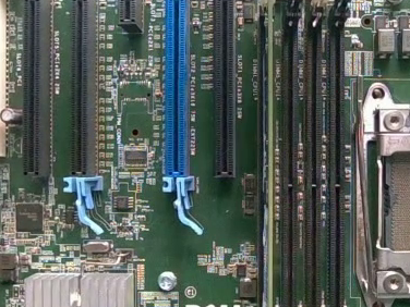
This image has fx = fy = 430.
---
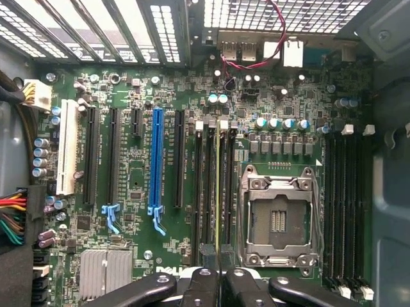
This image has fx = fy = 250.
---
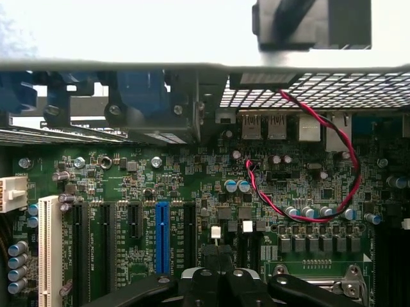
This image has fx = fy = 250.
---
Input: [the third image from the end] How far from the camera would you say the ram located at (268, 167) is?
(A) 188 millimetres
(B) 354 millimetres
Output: (A) 188 millimetres
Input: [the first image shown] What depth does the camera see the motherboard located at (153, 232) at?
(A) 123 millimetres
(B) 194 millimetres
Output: (B) 194 millimetres
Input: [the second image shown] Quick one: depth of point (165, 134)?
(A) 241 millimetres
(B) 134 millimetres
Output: (A) 241 millimetres
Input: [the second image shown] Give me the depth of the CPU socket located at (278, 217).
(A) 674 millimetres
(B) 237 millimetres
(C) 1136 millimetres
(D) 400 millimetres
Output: (B) 237 millimetres
